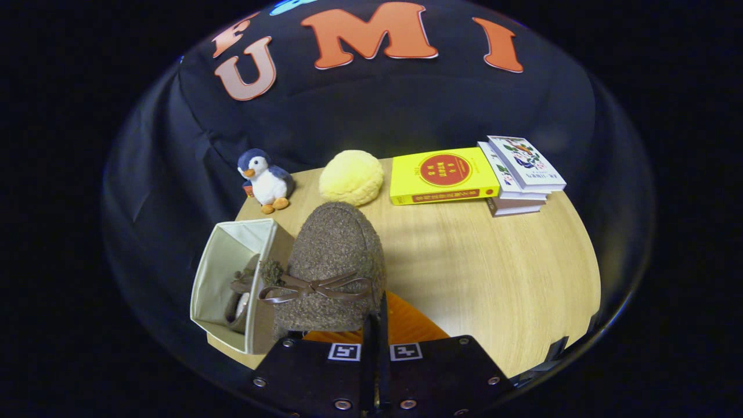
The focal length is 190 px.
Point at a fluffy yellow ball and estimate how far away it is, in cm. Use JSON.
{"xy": [352, 176], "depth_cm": 41.4}
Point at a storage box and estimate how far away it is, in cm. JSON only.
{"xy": [244, 238], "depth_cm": 34.3}
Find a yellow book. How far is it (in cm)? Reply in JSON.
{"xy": [450, 175], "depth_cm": 43.0}
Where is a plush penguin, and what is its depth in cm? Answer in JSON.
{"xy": [271, 182], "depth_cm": 49.3}
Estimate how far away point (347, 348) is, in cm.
6.4
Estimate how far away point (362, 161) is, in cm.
43.6
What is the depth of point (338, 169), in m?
0.424
